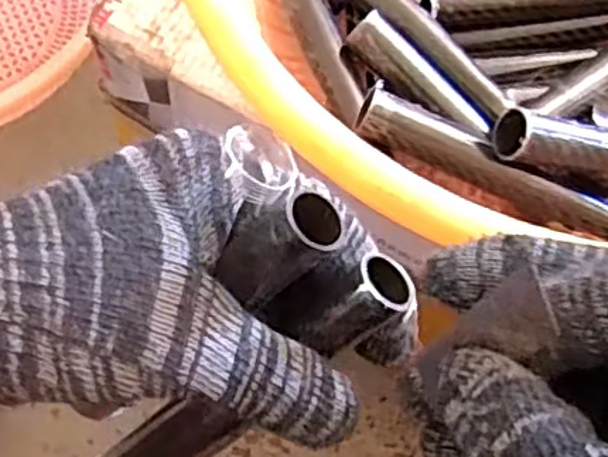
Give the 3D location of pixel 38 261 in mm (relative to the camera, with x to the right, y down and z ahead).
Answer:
(-64, 8, 188)

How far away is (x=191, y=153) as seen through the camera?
21.1 centimetres

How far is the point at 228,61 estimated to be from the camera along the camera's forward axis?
319mm

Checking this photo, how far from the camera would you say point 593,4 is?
17.37 inches

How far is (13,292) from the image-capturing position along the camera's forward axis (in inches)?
7.29

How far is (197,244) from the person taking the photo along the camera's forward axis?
20.9 cm

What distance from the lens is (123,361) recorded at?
19.3 cm

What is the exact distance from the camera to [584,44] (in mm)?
456

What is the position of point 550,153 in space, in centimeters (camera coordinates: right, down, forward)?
(11.2, -3.4, 36.9)

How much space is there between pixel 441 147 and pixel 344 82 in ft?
0.206

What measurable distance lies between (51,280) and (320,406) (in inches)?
3.04

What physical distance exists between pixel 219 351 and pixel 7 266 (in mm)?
56

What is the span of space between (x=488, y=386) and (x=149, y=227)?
0.298 feet

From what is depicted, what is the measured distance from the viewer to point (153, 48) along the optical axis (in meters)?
0.461

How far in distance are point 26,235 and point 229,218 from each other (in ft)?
0.173

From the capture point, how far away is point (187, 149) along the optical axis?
0.693 feet

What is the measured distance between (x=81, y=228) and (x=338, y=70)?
0.785 feet

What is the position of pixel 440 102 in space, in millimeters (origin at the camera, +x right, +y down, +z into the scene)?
(68, -63, 400)
